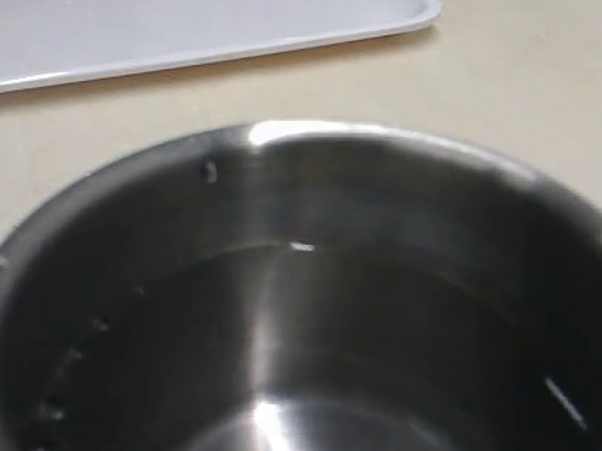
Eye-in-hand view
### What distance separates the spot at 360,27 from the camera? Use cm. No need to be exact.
33 cm

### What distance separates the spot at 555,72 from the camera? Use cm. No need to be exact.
32 cm

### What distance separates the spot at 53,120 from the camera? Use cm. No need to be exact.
26 cm

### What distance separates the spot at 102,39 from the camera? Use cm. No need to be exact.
33 cm

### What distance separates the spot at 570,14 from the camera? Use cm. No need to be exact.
39 cm

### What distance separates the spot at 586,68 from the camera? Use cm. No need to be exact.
33 cm

